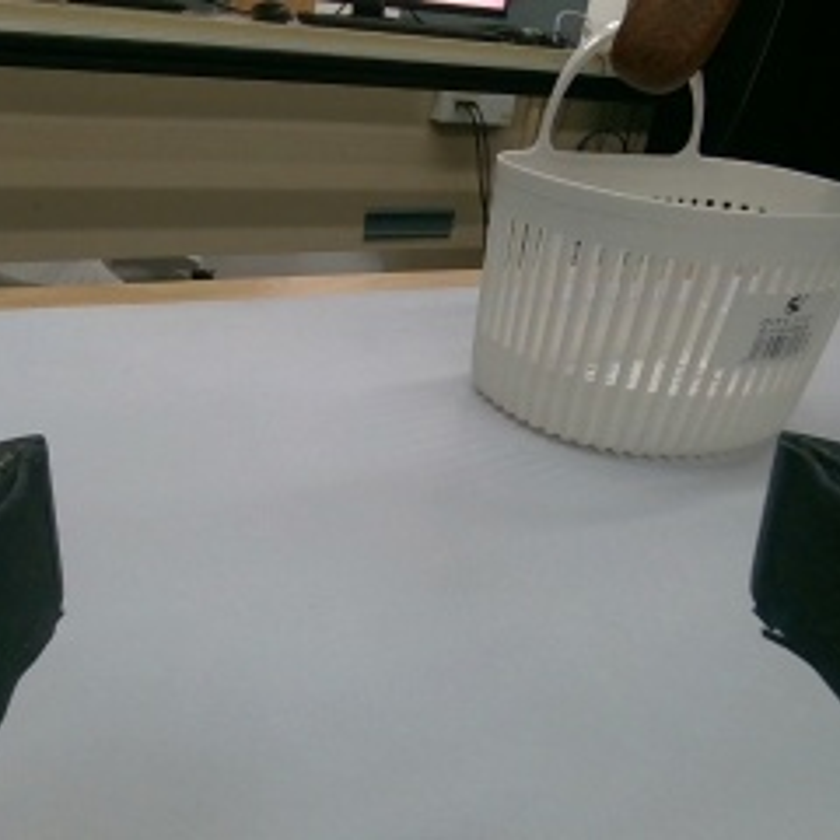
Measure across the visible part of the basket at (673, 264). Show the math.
Actual size: about 14.5 cm
Opposite edges: (495, 178), (806, 372)
Apparent size = sqrt((806 - 495)^2 + (372 - 178)^2) = 367 px
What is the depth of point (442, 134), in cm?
155.0
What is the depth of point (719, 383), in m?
0.285
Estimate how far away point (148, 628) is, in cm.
20.2
